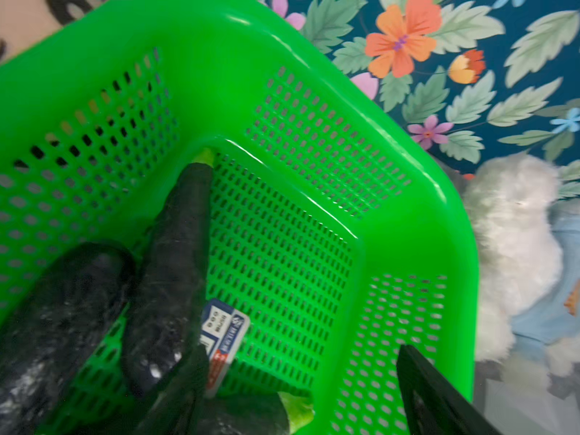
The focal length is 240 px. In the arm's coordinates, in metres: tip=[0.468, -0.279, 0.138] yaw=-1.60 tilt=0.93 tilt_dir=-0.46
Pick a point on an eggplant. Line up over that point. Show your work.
Eggplant: pixel (163, 317)
Spot straight below the gripper: (238, 337)
Error right in the picture ≈ -0.050 m
Error up in the picture ≈ 0.014 m
Picture right, in the arm's axes = (cos(yaw), sin(yaw)) = (cos(-1.60), sin(-1.60)) = (-0.029, -1.000)
Picture up, in the arm's axes = (-sin(yaw), cos(yaw)) = (1.000, -0.029)
Move = error right · picture right + error up · picture up = -0.050 · (-0.029, -1.000) + 0.014 · (1.000, -0.029) = (0.015, 0.050) m
Goal = tip + move = (0.468, -0.279) + (0.015, 0.050) = (0.483, -0.229) m
Distance to move = √(0.015² + 0.050²) = 0.052 m
Lined up before moving (within 0.02 m)? 0.052 ≥ 0.02, so no
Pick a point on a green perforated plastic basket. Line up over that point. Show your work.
Green perforated plastic basket: pixel (345, 250)
Spot straight below the gripper: (238, 337)
Error right in the picture ≈ 0.100 m
Error up in the picture ≈ 0.072 m
Picture right, in the arm's axes = (cos(yaw), sin(yaw)) = (cos(-1.60), sin(-1.60)) = (-0.029, -1.000)
Picture up, in the arm's axes = (-sin(yaw), cos(yaw)) = (1.000, -0.029)
Move = error right · picture right + error up · picture up = 0.100 · (-0.029, -1.000) + 0.072 · (1.000, -0.029) = (0.069, -0.102) m
Goal = tip + move = (0.468, -0.279) + (0.069, -0.102) = (0.537, -0.381) m
Distance to move = √(0.069² + (-0.102)²) = 0.123 m
Lined up before moving (within 0.02 m)? 0.123 ≥ 0.02, so no
